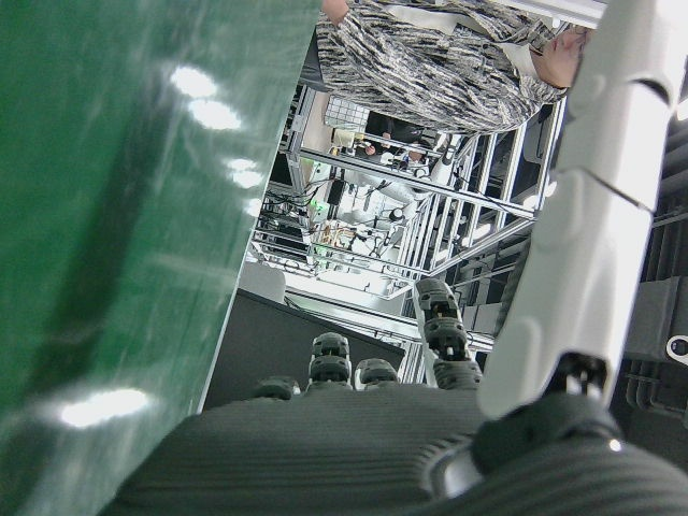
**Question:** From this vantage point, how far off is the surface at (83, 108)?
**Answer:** 0.083 m

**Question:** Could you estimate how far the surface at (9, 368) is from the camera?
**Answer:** 0.084 m

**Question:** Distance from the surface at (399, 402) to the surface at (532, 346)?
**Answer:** 0.031 m

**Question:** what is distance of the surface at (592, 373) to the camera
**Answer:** 0.079 m

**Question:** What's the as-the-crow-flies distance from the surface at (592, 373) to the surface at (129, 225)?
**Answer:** 0.099 m

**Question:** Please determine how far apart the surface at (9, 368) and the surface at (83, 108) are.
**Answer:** 0.046 m

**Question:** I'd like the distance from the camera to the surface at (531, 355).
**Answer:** 0.081 m

